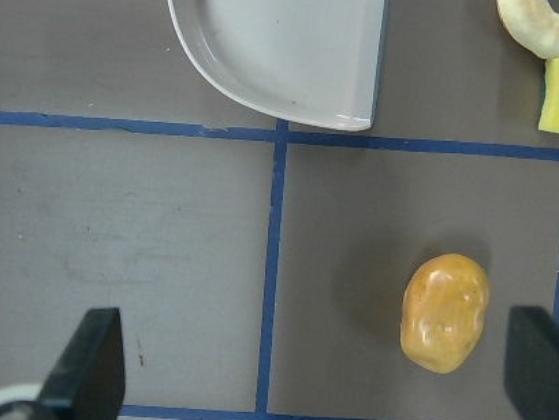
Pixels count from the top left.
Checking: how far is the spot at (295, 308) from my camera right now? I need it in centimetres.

approx. 52.8 centimetres

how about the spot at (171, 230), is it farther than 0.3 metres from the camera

yes

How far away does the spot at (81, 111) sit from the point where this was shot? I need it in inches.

approx. 19.6 inches

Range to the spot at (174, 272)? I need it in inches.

approx. 20.5 inches

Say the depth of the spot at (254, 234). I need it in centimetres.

approx. 51.7 centimetres

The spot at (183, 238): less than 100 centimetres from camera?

yes

